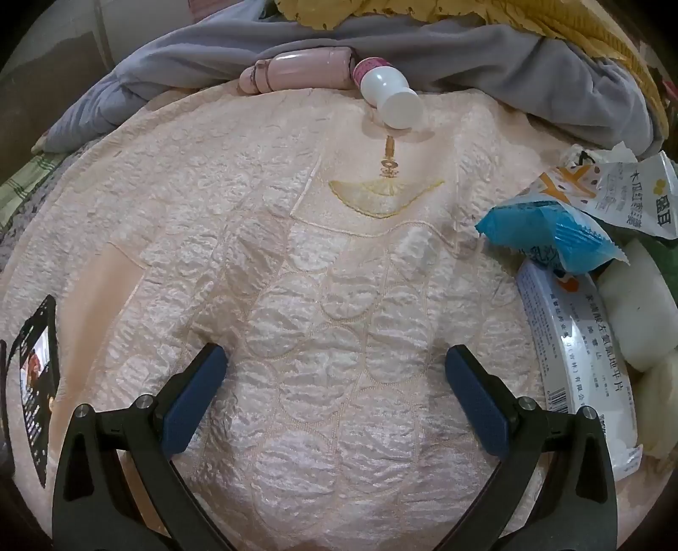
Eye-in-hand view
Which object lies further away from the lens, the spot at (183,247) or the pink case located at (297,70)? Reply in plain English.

Between the pink case located at (297,70) and the spot at (183,247), the one that lies farther from the camera is the pink case located at (297,70).

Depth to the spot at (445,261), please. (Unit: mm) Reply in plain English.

The distance between the lens and the spot at (445,261) is 119mm.

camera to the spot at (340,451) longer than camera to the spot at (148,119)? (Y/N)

N

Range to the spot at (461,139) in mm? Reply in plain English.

The spot at (461,139) is at a depth of 162mm.

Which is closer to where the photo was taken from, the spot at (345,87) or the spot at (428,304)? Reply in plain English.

The spot at (345,87) and the spot at (428,304) differ in depth, and the closer of them is the spot at (428,304).

